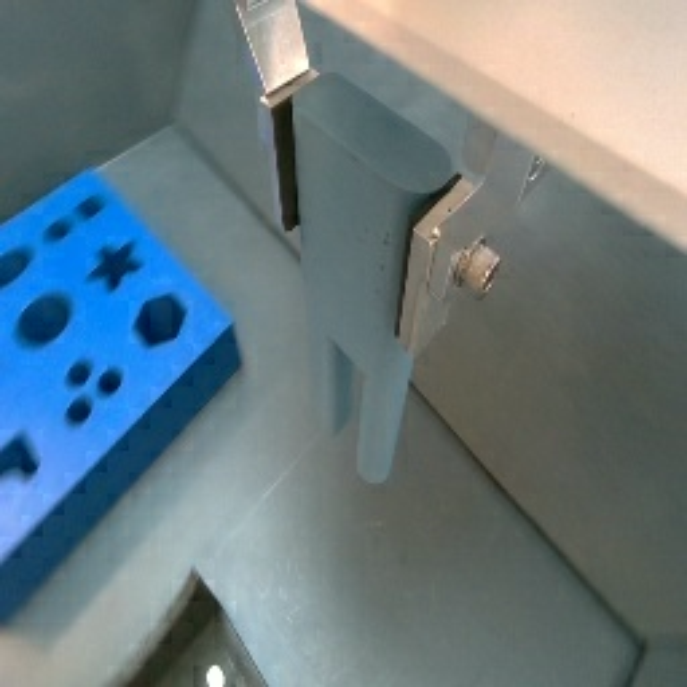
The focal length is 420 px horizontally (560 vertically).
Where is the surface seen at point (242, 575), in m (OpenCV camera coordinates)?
(-0.070, 0.131, 0.314)

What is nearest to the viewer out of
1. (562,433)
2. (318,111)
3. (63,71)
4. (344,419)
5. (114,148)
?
(318,111)

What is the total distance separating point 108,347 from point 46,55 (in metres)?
0.287

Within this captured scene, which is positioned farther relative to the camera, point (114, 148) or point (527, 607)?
point (114, 148)

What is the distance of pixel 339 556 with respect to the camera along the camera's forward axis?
0.321 meters

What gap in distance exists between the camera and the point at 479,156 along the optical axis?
9.9 cm

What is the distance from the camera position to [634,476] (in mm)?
291

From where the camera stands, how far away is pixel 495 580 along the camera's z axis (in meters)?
0.316

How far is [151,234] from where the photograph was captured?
15.52 inches

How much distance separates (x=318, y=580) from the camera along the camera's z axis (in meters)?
0.313

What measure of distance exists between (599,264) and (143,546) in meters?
0.375

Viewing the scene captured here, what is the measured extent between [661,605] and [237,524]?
30.6 cm

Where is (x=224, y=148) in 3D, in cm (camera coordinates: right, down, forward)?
(-13.4, -17.6, 50.3)

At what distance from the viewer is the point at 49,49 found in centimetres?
44.5

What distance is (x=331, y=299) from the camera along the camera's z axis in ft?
0.526

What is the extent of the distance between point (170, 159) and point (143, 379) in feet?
0.923

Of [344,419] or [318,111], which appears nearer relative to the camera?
[318,111]
